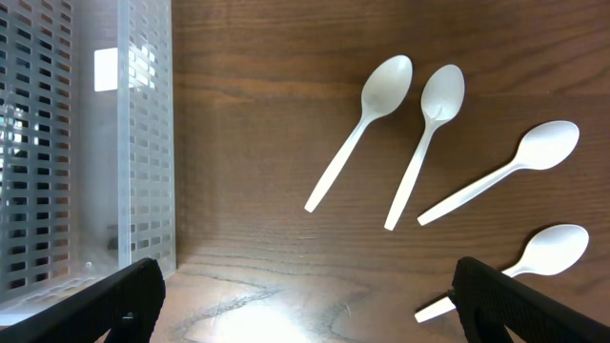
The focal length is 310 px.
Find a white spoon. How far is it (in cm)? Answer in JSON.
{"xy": [388, 82], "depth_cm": 28.5}
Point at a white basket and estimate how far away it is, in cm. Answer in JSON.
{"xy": [88, 212], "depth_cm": 30.4}
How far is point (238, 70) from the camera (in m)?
0.31
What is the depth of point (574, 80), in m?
0.28
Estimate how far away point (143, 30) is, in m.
0.26
